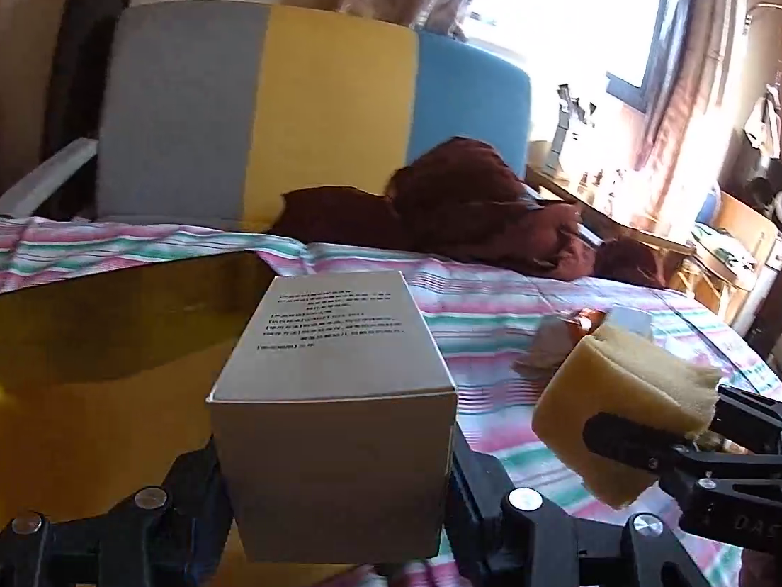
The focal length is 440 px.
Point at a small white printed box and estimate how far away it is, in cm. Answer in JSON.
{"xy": [339, 405], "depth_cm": 8.4}
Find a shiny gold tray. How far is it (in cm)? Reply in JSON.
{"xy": [63, 412], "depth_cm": 25.2}
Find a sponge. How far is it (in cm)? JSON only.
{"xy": [615, 405], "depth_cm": 15.2}
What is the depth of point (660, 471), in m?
0.127
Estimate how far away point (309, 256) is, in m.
0.521
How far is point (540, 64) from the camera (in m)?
1.297
